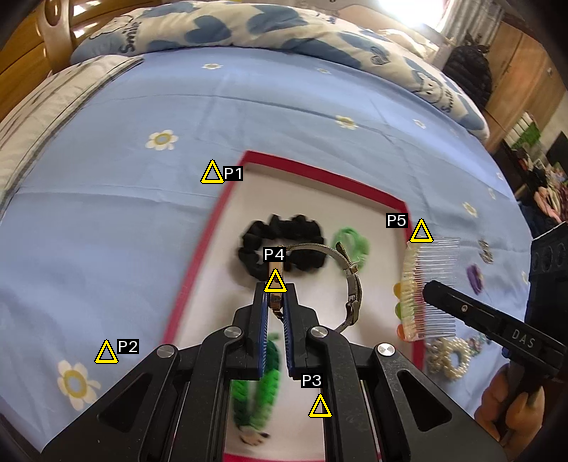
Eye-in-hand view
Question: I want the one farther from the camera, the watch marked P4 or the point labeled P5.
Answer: The point labeled P5.

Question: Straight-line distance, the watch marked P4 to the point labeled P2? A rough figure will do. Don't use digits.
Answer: Sixteen centimetres.

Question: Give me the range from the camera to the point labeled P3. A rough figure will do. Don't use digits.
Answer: Fourteen centimetres.

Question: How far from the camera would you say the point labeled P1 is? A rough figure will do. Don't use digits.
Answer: Twenty-four centimetres.

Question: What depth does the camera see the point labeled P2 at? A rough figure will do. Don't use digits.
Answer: Twelve centimetres.

